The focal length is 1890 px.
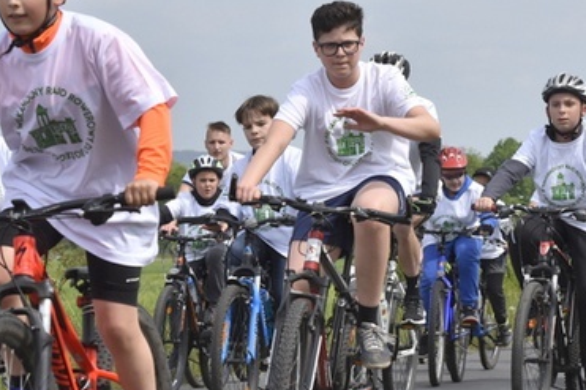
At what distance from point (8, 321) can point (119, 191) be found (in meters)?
0.79

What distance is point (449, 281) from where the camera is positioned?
15547 mm

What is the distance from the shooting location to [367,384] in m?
9.19

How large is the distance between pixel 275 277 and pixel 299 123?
3525 millimetres

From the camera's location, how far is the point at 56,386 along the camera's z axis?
5632mm

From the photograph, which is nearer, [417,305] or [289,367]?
[289,367]

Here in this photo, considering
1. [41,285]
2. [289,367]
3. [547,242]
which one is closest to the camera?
[41,285]

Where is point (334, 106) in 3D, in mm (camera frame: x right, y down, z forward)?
(195, -418, 8962)

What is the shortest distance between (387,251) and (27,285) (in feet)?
11.1

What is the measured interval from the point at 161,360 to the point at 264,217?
6473 millimetres

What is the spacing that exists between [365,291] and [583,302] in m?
2.82

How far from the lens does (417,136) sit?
872 cm

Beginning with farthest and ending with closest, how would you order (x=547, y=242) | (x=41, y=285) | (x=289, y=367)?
1. (x=547, y=242)
2. (x=289, y=367)
3. (x=41, y=285)

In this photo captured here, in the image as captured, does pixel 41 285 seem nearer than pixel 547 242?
Yes

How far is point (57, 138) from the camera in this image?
19.9 ft

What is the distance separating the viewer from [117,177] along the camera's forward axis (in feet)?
20.3

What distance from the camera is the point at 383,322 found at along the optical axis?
33.0ft

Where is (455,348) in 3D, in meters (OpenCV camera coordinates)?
(1.34, 1.26, 15.46)

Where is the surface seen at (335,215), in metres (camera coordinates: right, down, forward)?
(0.20, 0.10, 8.82)

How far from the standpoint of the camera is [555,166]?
11334 mm

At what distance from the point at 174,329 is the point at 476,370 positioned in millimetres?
4797

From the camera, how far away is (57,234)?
6.04 metres
